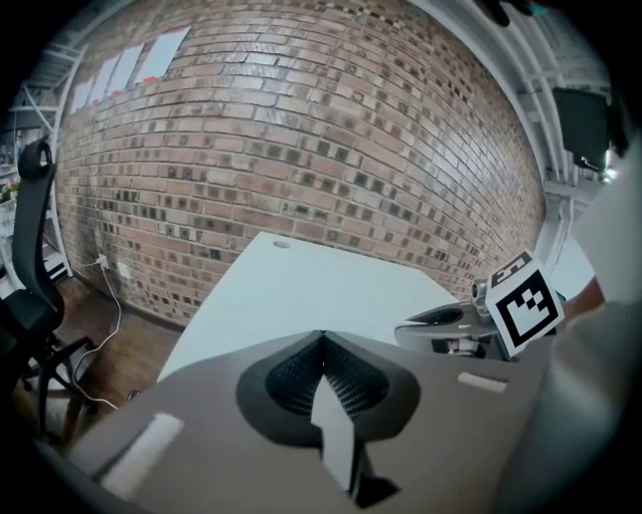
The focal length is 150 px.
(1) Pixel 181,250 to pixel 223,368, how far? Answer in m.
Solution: Around 0.734 m.
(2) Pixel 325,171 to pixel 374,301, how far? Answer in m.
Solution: Around 0.456 m.
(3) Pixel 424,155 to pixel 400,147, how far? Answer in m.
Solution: Around 0.133 m.
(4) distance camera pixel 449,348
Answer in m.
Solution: Around 0.124 m.
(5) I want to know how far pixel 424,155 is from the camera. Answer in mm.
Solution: Around 506 mm.
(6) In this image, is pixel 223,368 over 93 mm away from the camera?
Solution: No.
